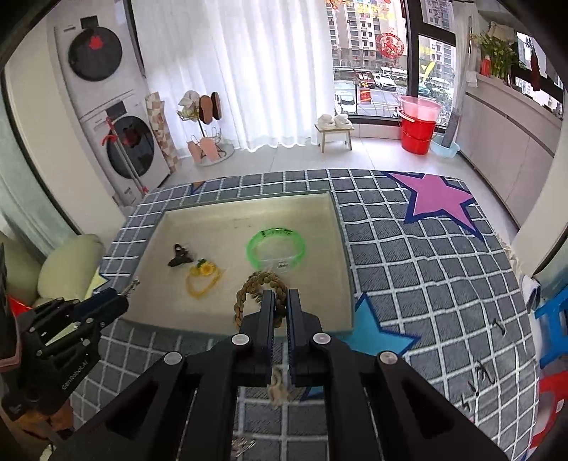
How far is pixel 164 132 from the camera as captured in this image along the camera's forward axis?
1499mm

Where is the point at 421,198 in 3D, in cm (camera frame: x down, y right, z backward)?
(-7.7, 25.5, -32.2)

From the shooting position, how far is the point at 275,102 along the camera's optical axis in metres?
1.48

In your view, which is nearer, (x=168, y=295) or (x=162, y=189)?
(x=168, y=295)

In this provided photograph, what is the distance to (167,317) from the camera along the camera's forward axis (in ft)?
0.80

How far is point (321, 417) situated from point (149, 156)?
6.194 feet

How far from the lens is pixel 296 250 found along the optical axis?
28.6 centimetres

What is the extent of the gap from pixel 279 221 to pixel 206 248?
0.12 metres

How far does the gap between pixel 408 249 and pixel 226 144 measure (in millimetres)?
1895

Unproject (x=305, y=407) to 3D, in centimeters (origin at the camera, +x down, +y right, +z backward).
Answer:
(15.8, 2.6, -16.3)

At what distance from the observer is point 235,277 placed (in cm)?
27.2

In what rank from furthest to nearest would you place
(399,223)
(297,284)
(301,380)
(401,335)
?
(399,223) → (297,284) → (401,335) → (301,380)

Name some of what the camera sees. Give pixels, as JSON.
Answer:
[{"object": "braided rope bracelet", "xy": [249, 289]}]

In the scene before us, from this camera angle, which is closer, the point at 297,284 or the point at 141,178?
the point at 297,284

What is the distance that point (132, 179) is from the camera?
50.51 inches

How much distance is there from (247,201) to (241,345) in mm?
284

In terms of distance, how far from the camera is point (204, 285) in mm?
268

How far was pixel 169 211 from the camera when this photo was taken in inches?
13.91
